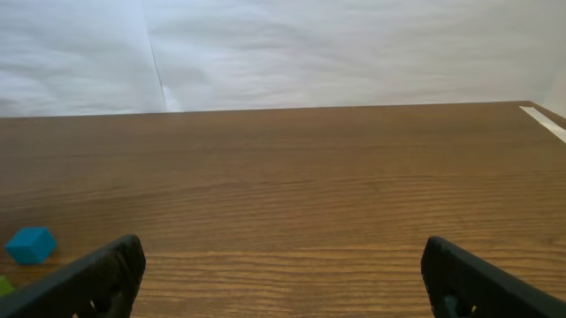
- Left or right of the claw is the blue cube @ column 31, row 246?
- Left!
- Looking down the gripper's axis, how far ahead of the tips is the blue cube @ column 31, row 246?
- Estimated 14.3 centimeters.
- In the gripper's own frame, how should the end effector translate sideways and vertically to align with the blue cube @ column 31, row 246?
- Shift 26.3 centimeters left and 14.4 centimeters down.
